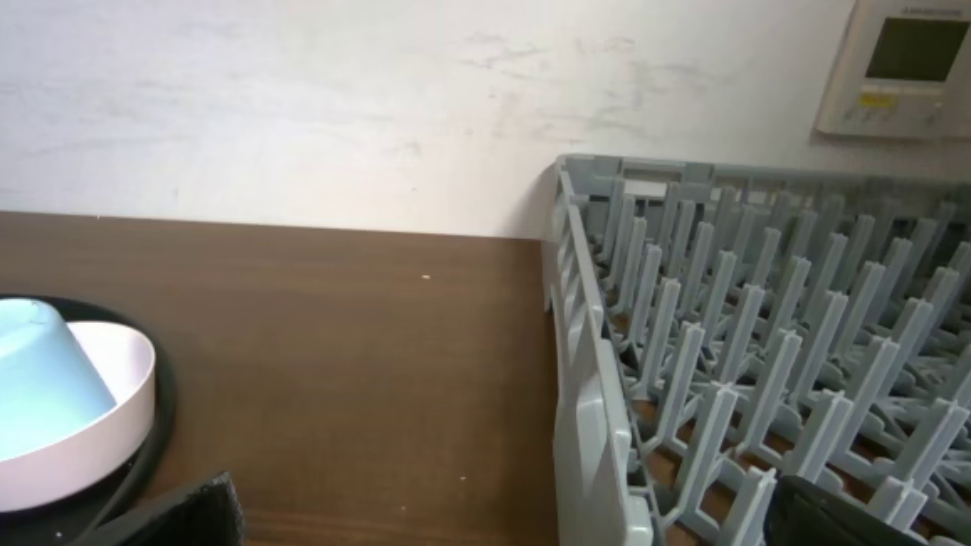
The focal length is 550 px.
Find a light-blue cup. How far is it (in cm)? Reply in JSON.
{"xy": [36, 392], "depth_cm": 26.5}
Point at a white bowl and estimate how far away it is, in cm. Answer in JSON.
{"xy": [14, 484], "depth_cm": 25.9}
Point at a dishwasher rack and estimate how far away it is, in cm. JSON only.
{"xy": [864, 286], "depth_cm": 39.4}
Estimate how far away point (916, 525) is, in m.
0.30
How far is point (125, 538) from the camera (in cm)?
6.8
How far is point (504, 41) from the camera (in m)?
0.52
